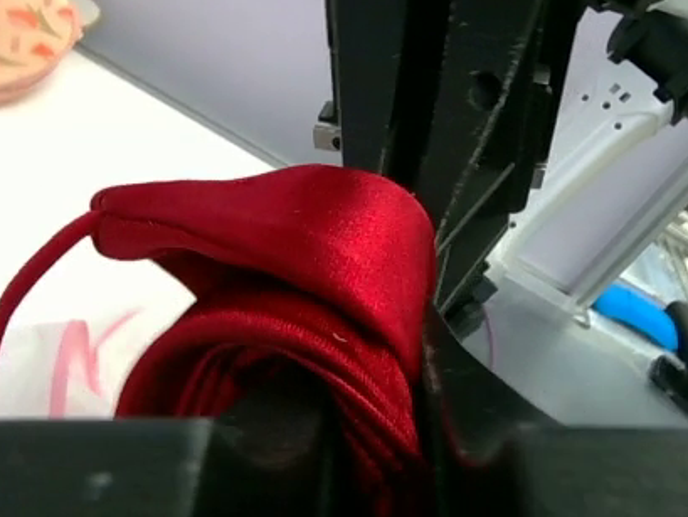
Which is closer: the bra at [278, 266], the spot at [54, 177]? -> The bra at [278, 266].
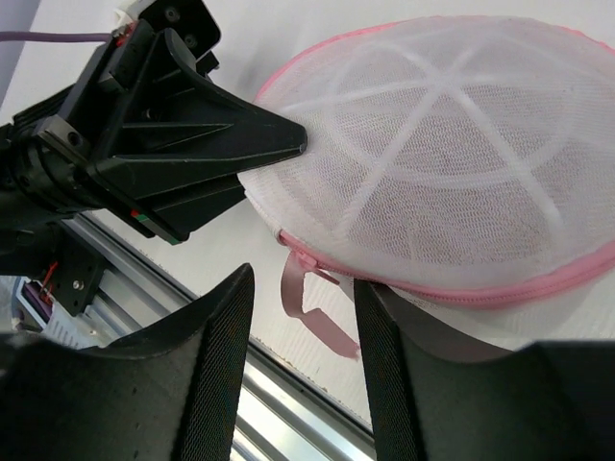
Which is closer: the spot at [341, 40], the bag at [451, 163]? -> The bag at [451, 163].
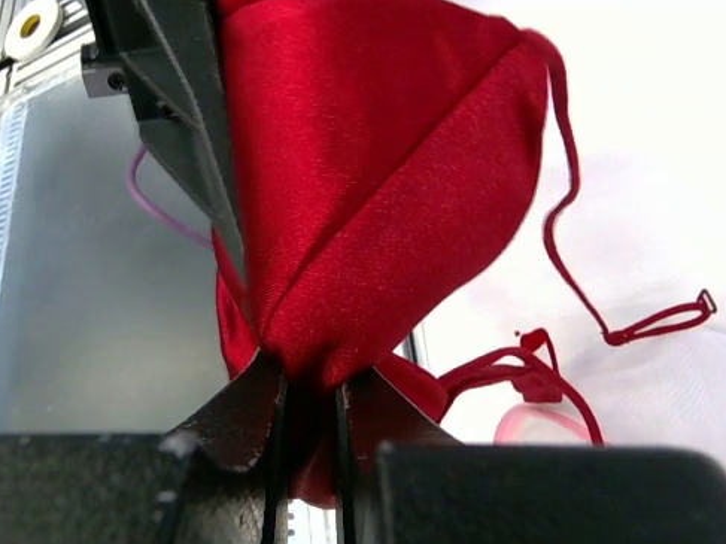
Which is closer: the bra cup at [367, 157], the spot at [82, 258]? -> The bra cup at [367, 157].
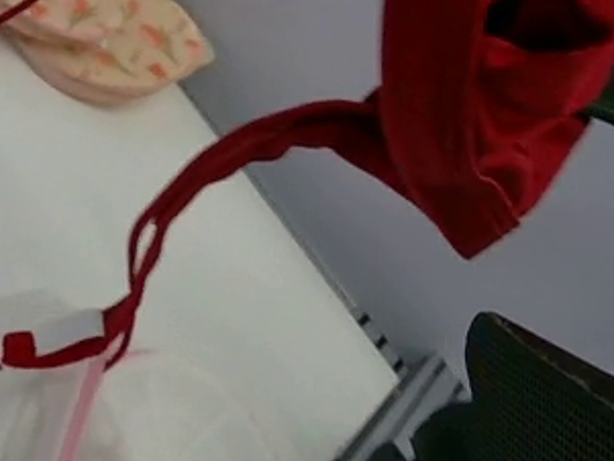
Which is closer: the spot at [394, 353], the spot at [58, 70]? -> The spot at [58, 70].
